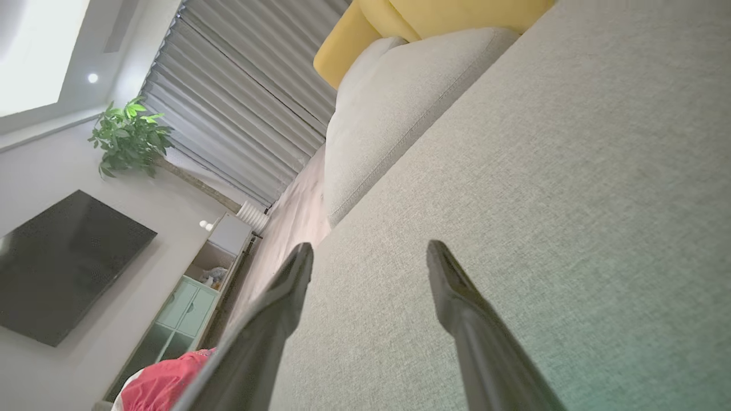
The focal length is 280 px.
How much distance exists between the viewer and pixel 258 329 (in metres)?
0.070

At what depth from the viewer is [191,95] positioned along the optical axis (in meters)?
3.370

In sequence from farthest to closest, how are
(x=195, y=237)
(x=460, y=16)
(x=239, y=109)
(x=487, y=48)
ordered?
(x=239, y=109) → (x=195, y=237) → (x=460, y=16) → (x=487, y=48)

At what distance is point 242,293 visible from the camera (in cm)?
246.5

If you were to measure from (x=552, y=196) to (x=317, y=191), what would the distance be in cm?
232.2

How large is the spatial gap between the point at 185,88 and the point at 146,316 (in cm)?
267.9

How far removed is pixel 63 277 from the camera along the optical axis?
186.4cm

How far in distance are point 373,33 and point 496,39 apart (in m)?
2.259

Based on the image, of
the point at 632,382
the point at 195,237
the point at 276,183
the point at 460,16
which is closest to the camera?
the point at 632,382

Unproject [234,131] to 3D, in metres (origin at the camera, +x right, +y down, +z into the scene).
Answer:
(-1.696, -1.259, 3.612)

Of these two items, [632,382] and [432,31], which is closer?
[632,382]

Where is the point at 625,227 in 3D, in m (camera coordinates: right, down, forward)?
(0.126, 0.000, 0.132)

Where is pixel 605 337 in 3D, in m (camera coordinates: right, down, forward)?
(0.103, 0.047, 0.118)

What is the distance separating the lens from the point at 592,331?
12.2 centimetres

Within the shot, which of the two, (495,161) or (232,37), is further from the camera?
(232,37)

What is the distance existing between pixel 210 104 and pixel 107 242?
2034 mm

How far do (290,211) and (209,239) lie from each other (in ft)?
2.622

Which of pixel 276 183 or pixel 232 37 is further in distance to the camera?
pixel 276 183

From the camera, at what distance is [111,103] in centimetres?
326.2

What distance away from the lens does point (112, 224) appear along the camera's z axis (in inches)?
93.41

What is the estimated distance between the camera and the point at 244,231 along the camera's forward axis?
3.040 meters

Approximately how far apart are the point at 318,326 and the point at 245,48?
3795 mm

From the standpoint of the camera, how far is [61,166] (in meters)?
2.433
